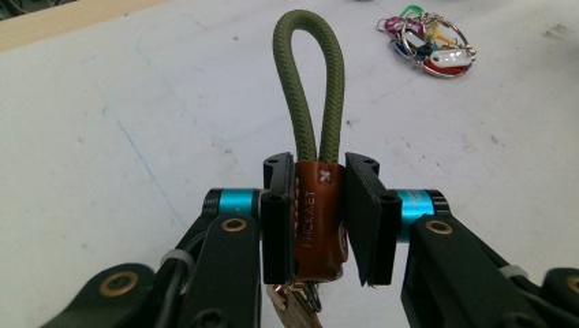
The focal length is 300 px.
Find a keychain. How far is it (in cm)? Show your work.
Position in the image: (429, 40)
Opposite edges: (393, 16), (468, 68)
Size in the image = √((468 − 393)² + (68 − 16)²) = 91 px
True size ≈ 10.7 cm
Distance = focal length × true size ÷ size in the image = 300 × 10.7 ÷ 91 = 35.3 cm
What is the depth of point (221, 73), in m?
0.295
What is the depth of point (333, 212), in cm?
9.7
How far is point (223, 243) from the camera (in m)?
0.065
